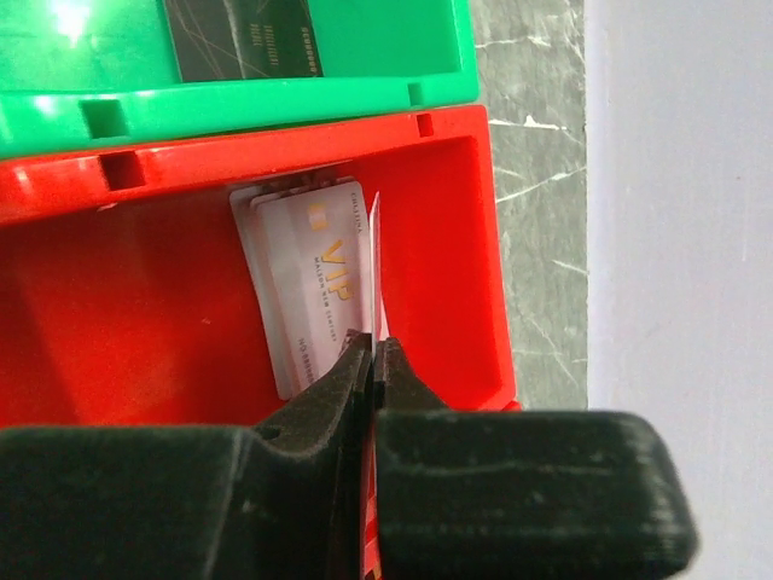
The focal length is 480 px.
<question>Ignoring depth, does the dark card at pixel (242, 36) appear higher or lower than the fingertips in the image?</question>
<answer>higher</answer>
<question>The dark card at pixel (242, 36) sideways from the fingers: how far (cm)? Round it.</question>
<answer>6 left</answer>
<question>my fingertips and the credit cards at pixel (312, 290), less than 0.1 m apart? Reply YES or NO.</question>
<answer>YES</answer>
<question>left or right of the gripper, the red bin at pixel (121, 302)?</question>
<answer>left</answer>
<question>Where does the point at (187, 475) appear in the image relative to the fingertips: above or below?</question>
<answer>below</answer>
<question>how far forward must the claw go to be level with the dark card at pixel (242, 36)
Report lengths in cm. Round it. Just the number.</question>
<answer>11</answer>
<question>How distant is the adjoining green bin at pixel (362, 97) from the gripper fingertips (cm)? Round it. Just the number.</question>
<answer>7</answer>
